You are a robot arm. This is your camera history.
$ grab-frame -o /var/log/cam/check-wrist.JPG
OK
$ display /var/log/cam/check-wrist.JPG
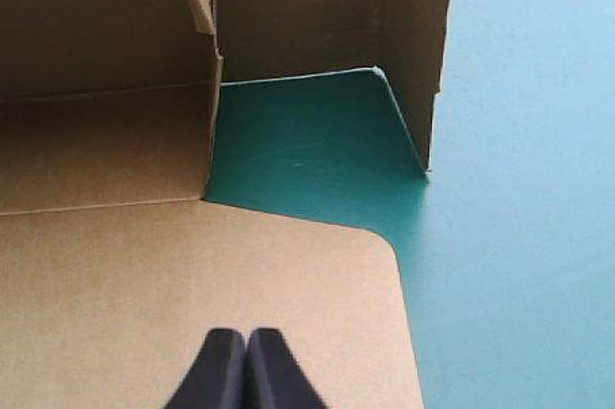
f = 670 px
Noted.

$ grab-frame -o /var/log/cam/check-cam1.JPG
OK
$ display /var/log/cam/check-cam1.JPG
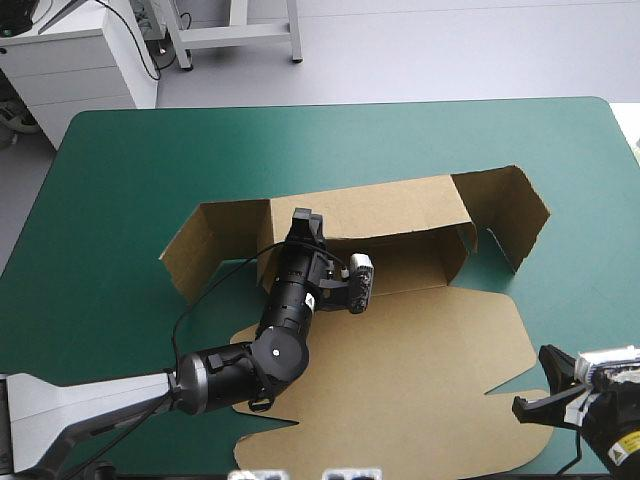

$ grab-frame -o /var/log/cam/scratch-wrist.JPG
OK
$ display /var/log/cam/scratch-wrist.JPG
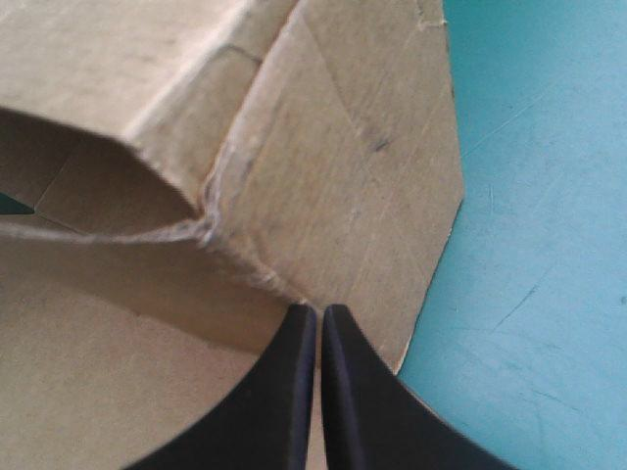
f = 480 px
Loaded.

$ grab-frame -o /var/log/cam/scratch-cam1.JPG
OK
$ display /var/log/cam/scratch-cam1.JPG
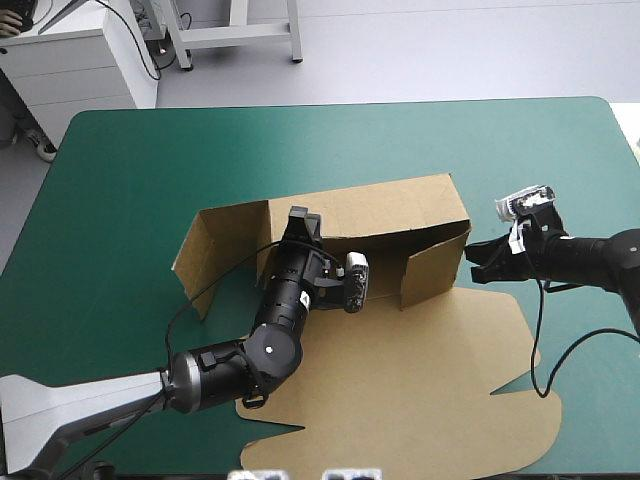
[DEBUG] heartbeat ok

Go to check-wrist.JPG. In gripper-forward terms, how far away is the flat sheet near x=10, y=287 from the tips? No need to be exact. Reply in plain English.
About 8 inches.

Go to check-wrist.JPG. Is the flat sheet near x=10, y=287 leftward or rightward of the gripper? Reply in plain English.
Left!

